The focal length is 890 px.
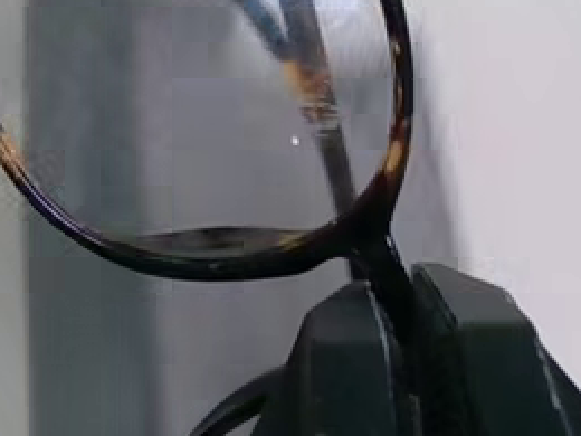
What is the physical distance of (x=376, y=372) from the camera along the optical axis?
0.073 metres

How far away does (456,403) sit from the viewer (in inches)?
2.71

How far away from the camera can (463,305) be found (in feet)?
0.268

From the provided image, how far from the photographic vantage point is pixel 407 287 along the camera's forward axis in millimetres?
100

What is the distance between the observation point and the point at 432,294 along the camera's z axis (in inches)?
3.42
